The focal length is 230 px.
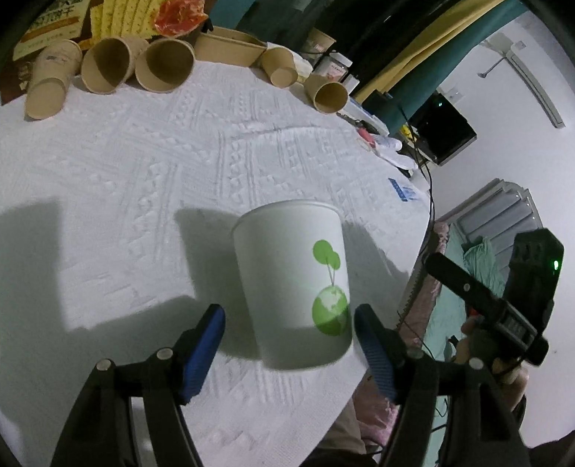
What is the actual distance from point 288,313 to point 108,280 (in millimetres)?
112

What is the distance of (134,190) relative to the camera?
144mm

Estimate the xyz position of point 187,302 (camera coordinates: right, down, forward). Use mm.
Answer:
(-63, 43, 129)

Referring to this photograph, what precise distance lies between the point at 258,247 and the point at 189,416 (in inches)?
4.22

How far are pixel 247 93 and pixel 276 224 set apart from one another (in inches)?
12.14

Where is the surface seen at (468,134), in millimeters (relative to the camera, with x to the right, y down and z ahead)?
(1417, -816, 1245)

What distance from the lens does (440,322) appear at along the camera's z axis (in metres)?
0.891

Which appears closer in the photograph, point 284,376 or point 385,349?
point 385,349

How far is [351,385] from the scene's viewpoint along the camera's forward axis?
153 mm

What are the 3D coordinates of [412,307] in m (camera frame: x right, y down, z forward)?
(0.661, 0.380, 1.020)

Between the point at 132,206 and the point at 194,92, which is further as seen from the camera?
the point at 194,92

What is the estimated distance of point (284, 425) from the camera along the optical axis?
11.1 centimetres

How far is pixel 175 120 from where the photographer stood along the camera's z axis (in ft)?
0.663

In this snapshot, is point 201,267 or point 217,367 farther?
point 201,267

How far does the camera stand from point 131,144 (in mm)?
160

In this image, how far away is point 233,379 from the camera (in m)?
0.117

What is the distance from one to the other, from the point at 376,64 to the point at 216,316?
44.48 inches

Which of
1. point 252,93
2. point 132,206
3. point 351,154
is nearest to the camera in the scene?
point 132,206

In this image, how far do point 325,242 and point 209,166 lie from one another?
0.464 ft

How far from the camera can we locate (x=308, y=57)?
1.589 feet

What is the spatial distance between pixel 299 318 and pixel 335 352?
0.026 metres

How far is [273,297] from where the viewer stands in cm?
10.4

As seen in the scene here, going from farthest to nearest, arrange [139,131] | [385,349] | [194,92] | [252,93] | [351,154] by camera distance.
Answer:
[351,154] > [252,93] > [194,92] > [139,131] > [385,349]
